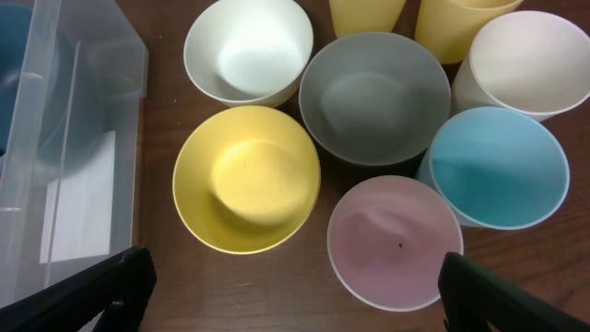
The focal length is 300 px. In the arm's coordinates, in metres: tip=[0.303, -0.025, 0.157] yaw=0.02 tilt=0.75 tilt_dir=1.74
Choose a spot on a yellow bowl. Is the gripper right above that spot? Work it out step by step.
Yellow bowl: pixel (246, 178)
Where the gripper would land: (319, 265)
Error right in the image ~ -0.065 m
Error up in the image ~ 0.076 m
Image right, in the arm's axes = (cos(yaw), sin(yaw)) = (cos(0.02), sin(0.02)) = (1.000, 0.020)
Image up, in the arm's axes = (-sin(yaw), cos(yaw)) = (-0.020, 1.000)
Move = error right * image right + error up * image up = -0.065 * (1.000, 0.020) + 0.076 * (-0.020, 1.000) = (-0.067, 0.075) m
Target = tip + move = (0.303, -0.025) + (-0.067, 0.075) = (0.236, 0.050) m
Distance to move = sqrt((-0.067)**2 + 0.075**2) = 0.101 m
Lined up (within 0.02 m)? 0.101 >= 0.02, so no
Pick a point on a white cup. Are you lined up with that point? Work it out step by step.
White cup: pixel (249, 44)
Where the gripper would land: (319, 265)
Error right in the image ~ -0.069 m
Error up in the image ~ 0.221 m
Image right, in the arm's axes = (cos(yaw), sin(yaw)) = (cos(0.02), sin(0.02)) = (1.000, 0.020)
Image up, in the arm's axes = (-sin(yaw), cos(yaw)) = (-0.020, 1.000)
Move = error right * image right + error up * image up = -0.069 * (1.000, 0.020) + 0.221 * (-0.020, 1.000) = (-0.073, 0.220) m
Target = tip + move = (0.303, -0.025) + (-0.073, 0.220) = (0.230, 0.195) m
Distance to move = sqrt((-0.073)**2 + 0.220**2) = 0.232 m
Lined up (within 0.02 m)? 0.232 >= 0.02, so no
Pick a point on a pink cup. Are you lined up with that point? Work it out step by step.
Pink cup: pixel (394, 231)
Where the gripper would land: (319, 265)
Error right in the image ~ 0.063 m
Error up in the image ~ 0.028 m
Image right, in the arm's axes = (cos(yaw), sin(yaw)) = (cos(0.02), sin(0.02)) = (1.000, 0.020)
Image up, in the arm's axes = (-sin(yaw), cos(yaw)) = (-0.020, 1.000)
Move = error right * image right + error up * image up = 0.063 * (1.000, 0.020) + 0.028 * (-0.020, 1.000) = (0.062, 0.029) m
Target = tip + move = (0.303, -0.025) + (0.062, 0.029) = (0.365, 0.004) m
Distance to move = sqrt(0.062**2 + 0.029**2) = 0.068 m
Lined up (within 0.02 m)? 0.068 >= 0.02, so no
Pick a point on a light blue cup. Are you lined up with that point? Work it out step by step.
Light blue cup: pixel (494, 167)
Where the gripper would land: (319, 265)
Error right in the image ~ 0.138 m
Error up in the image ~ 0.073 m
Image right, in the arm's axes = (cos(yaw), sin(yaw)) = (cos(0.02), sin(0.02)) = (1.000, 0.020)
Image up, in the arm's axes = (-sin(yaw), cos(yaw)) = (-0.020, 1.000)
Move = error right * image right + error up * image up = 0.138 * (1.000, 0.020) + 0.073 * (-0.020, 1.000) = (0.137, 0.076) m
Target = tip + move = (0.303, -0.025) + (0.137, 0.076) = (0.440, 0.051) m
Distance to move = sqrt(0.137**2 + 0.076**2) = 0.157 m
Lined up (within 0.02 m)? 0.157 >= 0.02, so no
